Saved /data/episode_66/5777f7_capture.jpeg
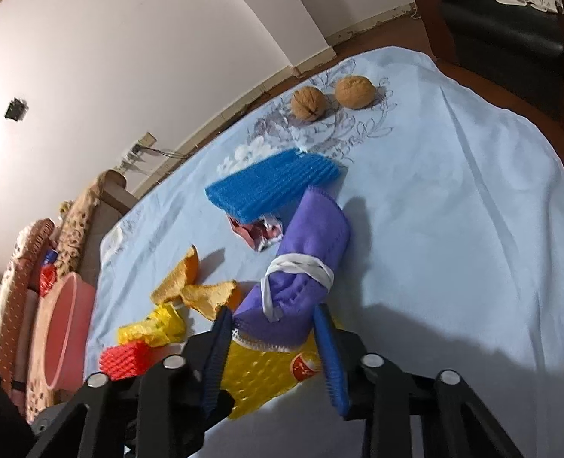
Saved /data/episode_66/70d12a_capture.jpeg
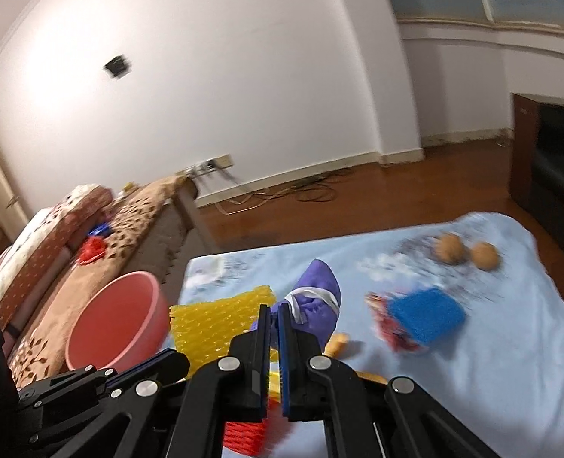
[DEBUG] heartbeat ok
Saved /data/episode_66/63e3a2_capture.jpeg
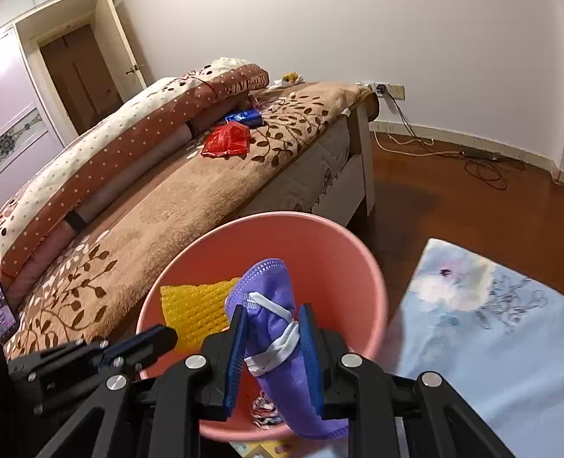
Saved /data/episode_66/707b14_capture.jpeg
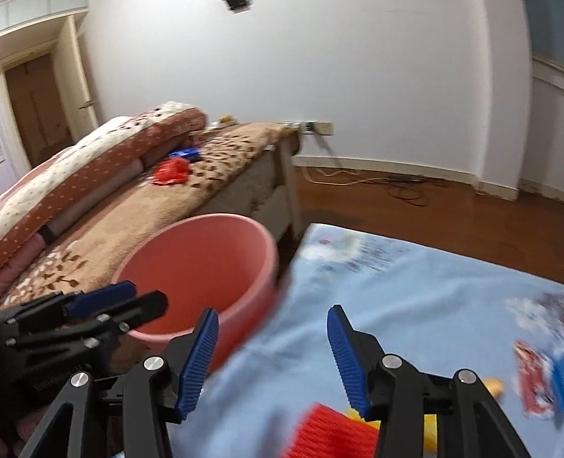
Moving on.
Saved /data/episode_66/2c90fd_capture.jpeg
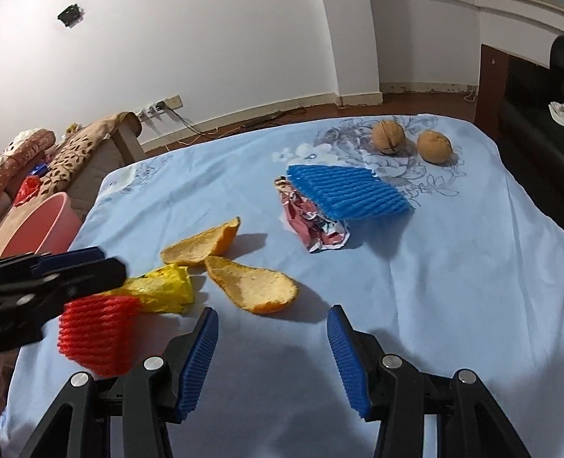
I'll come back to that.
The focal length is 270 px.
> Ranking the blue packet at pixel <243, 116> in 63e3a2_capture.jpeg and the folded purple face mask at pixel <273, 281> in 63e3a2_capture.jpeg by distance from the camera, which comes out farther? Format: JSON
{"estimate": "blue packet"}
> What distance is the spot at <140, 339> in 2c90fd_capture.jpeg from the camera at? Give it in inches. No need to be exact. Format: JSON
{"estimate_in": 6}
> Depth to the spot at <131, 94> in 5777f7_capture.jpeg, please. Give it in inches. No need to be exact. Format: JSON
{"estimate_in": 52}
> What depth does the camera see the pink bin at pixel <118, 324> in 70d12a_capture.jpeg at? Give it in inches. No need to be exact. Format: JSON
{"estimate_in": 17}
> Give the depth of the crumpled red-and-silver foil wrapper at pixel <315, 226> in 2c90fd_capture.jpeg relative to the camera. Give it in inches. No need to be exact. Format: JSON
{"estimate_in": 8}
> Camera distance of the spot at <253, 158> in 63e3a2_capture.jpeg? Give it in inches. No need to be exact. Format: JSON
{"estimate_in": 18}
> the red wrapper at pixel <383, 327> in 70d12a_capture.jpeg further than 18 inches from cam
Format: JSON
{"estimate": false}
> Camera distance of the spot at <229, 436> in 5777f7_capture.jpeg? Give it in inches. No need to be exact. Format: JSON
{"estimate_in": 5}
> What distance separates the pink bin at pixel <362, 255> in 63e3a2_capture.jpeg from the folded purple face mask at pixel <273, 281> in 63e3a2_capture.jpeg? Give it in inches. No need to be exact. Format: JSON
{"estimate_in": 4}
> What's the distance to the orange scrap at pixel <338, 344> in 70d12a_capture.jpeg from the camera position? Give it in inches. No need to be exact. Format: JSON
{"estimate_in": 9}
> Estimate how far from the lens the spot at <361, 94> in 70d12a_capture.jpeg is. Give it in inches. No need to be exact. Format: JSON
{"estimate_in": 58}
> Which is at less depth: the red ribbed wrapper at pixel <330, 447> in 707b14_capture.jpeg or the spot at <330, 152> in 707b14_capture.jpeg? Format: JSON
{"estimate": "red ribbed wrapper at pixel <330, 447> in 707b14_capture.jpeg"}
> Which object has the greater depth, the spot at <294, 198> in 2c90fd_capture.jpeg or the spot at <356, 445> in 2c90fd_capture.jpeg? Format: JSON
{"estimate": "spot at <294, 198> in 2c90fd_capture.jpeg"}
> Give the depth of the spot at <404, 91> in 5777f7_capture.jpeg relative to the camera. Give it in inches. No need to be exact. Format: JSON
{"estimate_in": 8}
